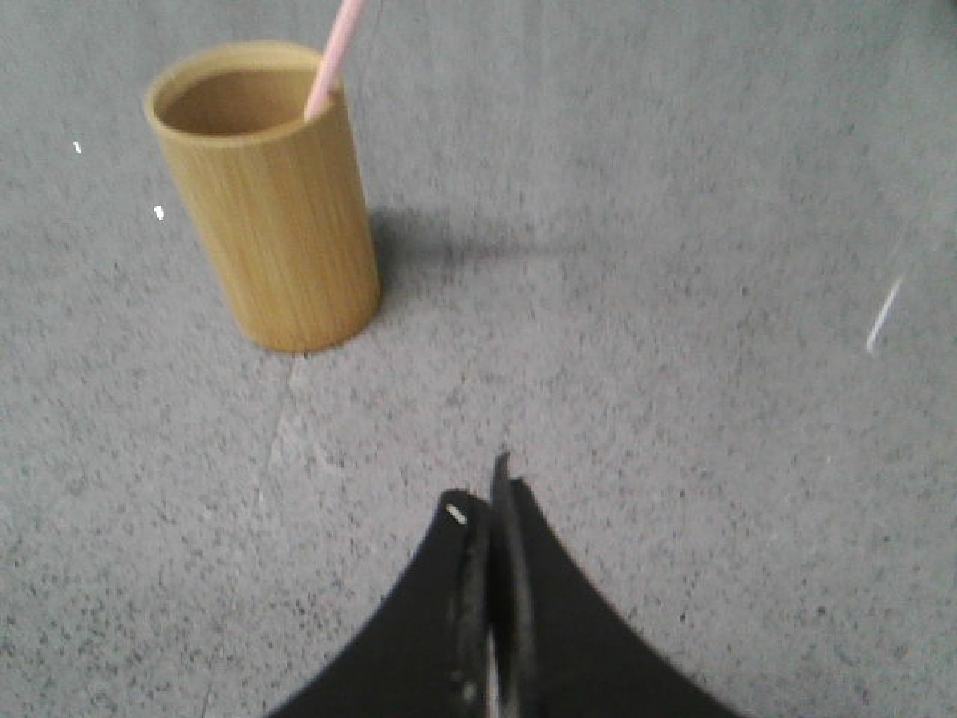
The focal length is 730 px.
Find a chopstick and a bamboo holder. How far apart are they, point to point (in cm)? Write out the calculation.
Chopstick: at (335, 57), depth ≈ 28.8 cm
Bamboo holder: at (272, 196), depth ≈ 30.5 cm
Gap across the image ≈ 5.9 cm
Depth gap = 30.5 - 28.8 = 1.7 cm
Distance = sqrt(gap across the image^2 + depth gap^2) = sqrt(5.9^2 + 1.7^2) = 6.1 cm
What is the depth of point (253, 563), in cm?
31.0
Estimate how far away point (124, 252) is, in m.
0.44
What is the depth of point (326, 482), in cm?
33.2
